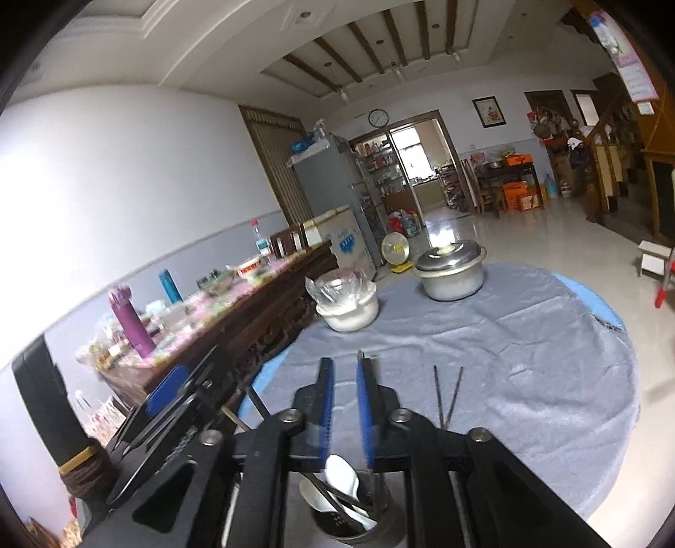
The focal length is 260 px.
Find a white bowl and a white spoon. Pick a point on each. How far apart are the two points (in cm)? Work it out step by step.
White bowl: pixel (351, 313), depth ≈ 67.9 cm
White spoon: pixel (342, 474), depth ≈ 21.4 cm
Difference in the image plane ≈ 13.5 cm
Depth difference = 67.9 - 21.4 = 46.5 cm
Distance = √(difference in the image plane² + depth difference²) = √(13.5² + 46.5²) = 48.4 cm
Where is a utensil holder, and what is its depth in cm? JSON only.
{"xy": [352, 517], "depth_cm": 19.6}
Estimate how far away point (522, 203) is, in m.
3.125
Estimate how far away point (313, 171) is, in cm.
299.3
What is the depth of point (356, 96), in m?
3.602
